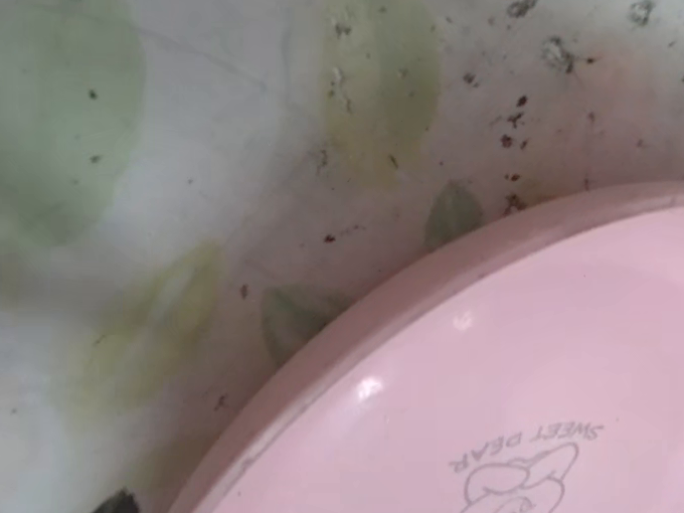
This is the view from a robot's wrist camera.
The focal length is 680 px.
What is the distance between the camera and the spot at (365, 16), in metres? Somewhere near 0.109 metres.
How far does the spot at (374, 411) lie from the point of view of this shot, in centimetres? That's 14.2 centimetres.
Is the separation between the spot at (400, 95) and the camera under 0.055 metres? No.
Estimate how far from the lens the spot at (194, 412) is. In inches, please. Looks like 5.5 inches.
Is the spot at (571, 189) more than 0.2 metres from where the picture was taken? No.
